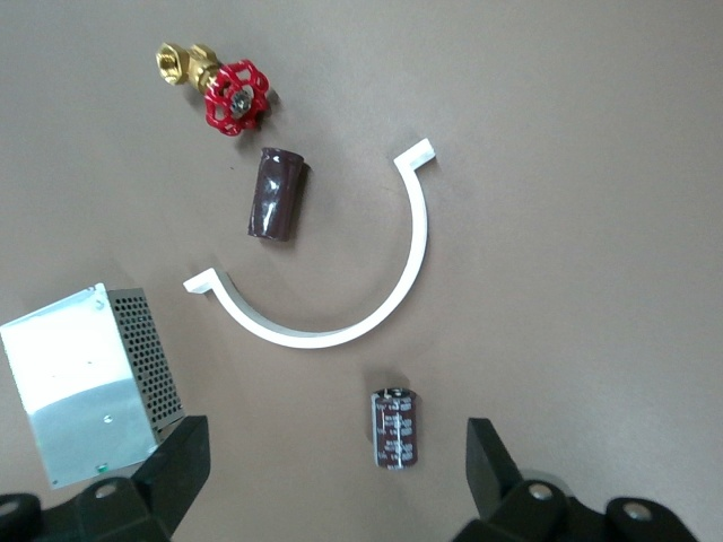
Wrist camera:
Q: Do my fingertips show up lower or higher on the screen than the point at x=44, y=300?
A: Lower.
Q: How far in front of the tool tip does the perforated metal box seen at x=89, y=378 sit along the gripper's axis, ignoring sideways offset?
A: 14.8 cm.
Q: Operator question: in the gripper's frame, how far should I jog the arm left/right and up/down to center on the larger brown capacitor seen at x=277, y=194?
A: 5.0 cm to the left, then 10.5 cm up.
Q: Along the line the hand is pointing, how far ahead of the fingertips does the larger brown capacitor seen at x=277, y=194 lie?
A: 14.5 cm.
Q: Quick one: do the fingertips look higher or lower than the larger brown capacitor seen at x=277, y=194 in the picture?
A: Lower.
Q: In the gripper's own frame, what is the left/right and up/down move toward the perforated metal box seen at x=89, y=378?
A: 18.9 cm to the left, then 2.5 cm down.
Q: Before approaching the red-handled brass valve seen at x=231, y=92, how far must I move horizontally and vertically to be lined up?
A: 7.7 cm to the left, then 17.0 cm up.
